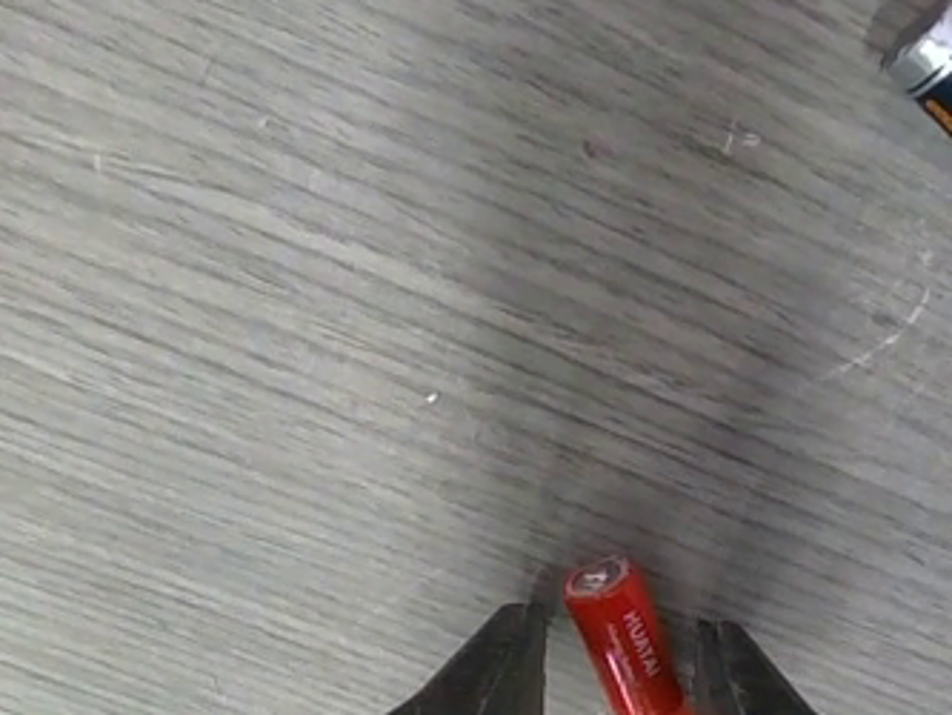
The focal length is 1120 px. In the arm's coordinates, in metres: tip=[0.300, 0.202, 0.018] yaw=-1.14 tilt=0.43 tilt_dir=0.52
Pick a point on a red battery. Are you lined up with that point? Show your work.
Red battery: at (610, 602)
Spot straight below the gripper: (615, 634)
Offset right in the picture ≈ 0.001 m
Offset up in the picture ≈ 0.009 m
Picture right, in the arm's axes = (cos(yaw), sin(yaw)) = (cos(-1.14), sin(-1.14)) = (0.418, -0.909)
Picture up, in the arm's axes = (-sin(yaw), cos(yaw)) = (0.909, 0.418)
Move = offset right · picture right + offset up · picture up = 0.001 · (0.418, -0.909) + 0.009 · (0.909, 0.418) = (0.009, 0.003) m
Goal = tip + move = (0.300, 0.202) + (0.009, 0.003) = (0.309, 0.205) m
Distance to move = √(0.009² + 0.003²) = 0.009 m
Lined up (within 0.02 m)? 0.009 < 0.02, so yes
